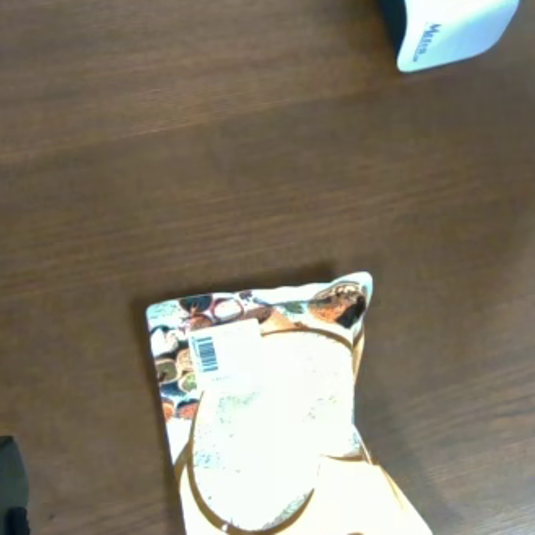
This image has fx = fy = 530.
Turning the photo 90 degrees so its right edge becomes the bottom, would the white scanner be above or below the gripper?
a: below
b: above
a

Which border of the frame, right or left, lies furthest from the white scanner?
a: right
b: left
b

